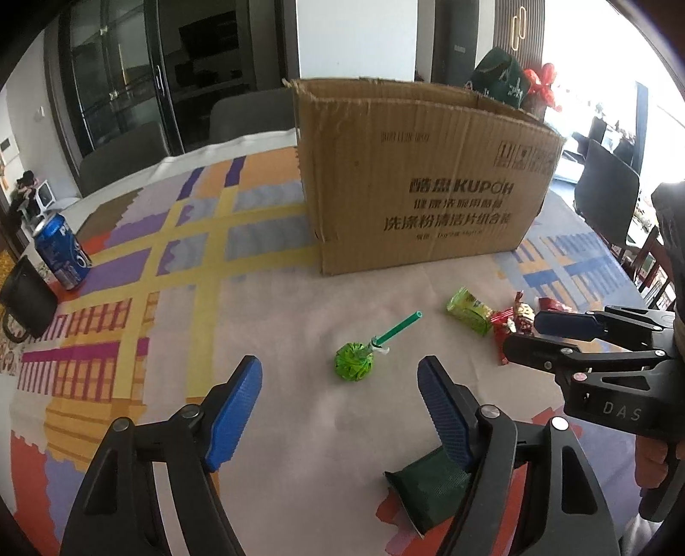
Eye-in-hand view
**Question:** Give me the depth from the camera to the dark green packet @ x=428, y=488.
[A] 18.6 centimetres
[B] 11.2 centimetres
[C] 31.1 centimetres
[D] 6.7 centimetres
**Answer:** B

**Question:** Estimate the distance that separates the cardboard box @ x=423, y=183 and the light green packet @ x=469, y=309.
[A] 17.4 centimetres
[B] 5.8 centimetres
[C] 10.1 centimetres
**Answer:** C

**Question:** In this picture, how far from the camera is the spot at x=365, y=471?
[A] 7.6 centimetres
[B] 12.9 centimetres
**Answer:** B

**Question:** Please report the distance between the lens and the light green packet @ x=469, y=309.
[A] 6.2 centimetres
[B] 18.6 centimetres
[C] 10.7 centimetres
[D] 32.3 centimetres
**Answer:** B

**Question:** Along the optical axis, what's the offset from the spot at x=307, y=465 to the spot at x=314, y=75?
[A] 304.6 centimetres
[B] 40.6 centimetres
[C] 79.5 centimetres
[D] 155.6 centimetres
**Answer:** C

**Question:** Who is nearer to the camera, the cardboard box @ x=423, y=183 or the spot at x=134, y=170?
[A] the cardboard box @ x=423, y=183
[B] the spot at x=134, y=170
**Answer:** A

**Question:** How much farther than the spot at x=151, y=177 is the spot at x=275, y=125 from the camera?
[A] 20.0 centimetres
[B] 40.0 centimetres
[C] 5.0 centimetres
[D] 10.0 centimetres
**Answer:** D

